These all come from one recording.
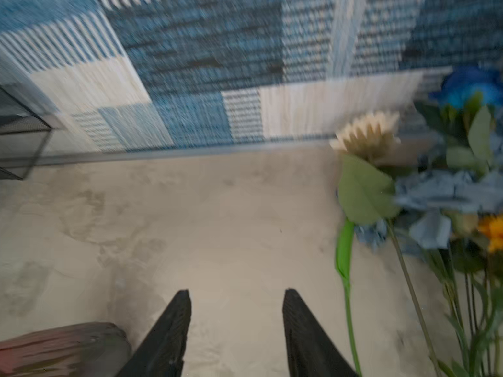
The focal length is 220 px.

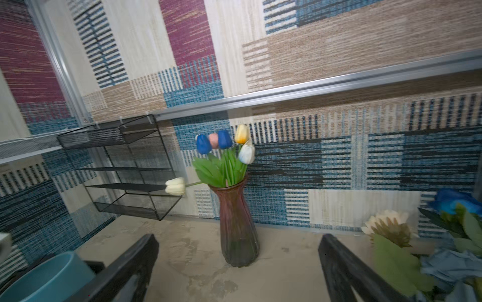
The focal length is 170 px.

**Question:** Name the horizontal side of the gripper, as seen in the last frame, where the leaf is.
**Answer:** Right

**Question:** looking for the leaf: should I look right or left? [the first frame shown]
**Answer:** Right

